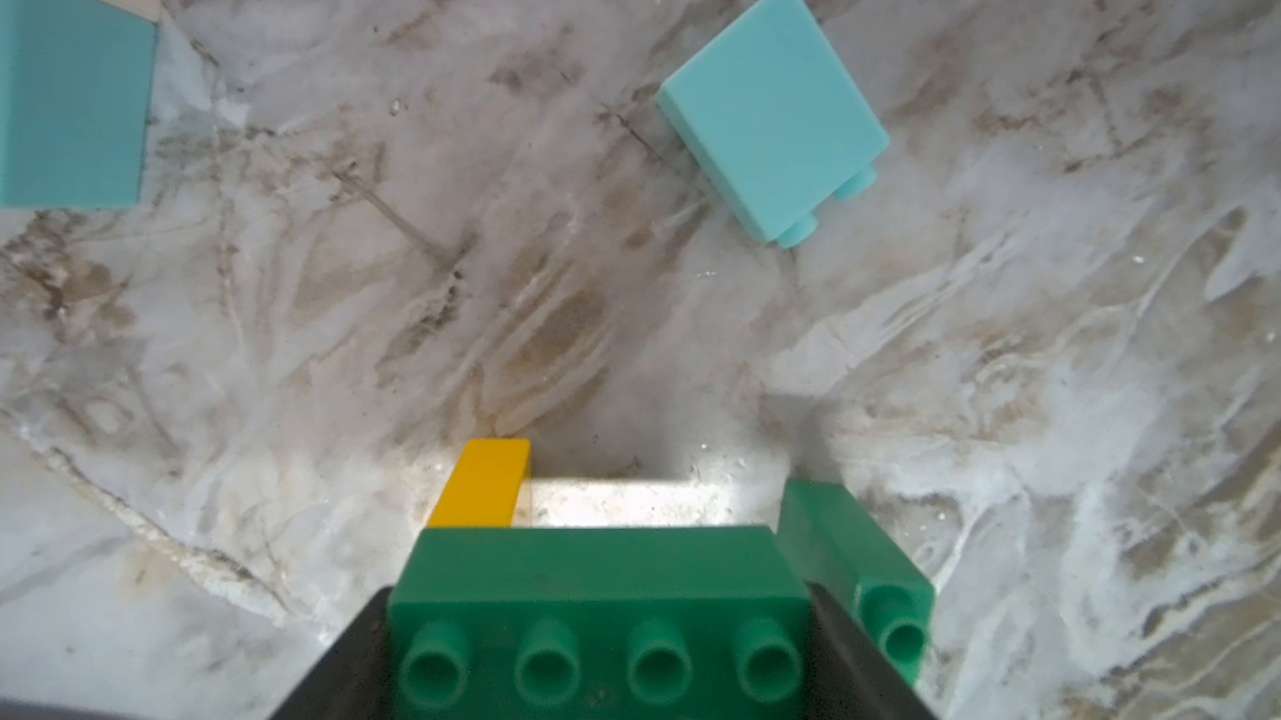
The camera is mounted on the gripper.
If the picture were reflected across its vertical centre line, is the light-blue block at column 768, row 109 then to the right or left of the small yellow brick at column 493, row 467?
left
If a person has spotted the light-blue block at column 768, row 109, is looking leftward in the picture the right advice for finding the small yellow brick at column 493, row 467?
yes
If an editor dragged the two together until they overlapped, respecting occlusion by depth, which of the light-blue block at column 768, row 109 or the dark green brick at column 600, row 656 would get covered?
the light-blue block
